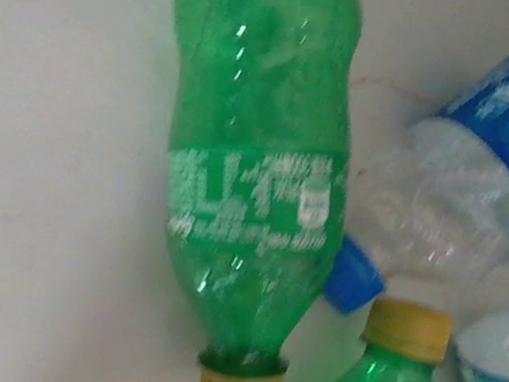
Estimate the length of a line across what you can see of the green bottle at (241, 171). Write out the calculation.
Physical size ≈ 5.6 cm
Opposite edges: (168, 169), (347, 176)
Size in pixels = √((347 − 168)² + (176 − 169)²) = 179 px
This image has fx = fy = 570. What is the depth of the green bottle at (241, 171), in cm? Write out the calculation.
Distance = focal length × physical size ÷ size in pixels = 570 × 5.6 ÷ 179 = 17.8 cm
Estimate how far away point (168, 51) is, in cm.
21.1
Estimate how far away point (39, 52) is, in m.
0.201
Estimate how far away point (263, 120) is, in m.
0.164
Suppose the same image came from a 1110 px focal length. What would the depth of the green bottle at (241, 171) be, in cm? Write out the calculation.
Distance = focal length × physical size ÷ size in pixels = 1110 × 5.6 ÷ 179 = 34.7 cm
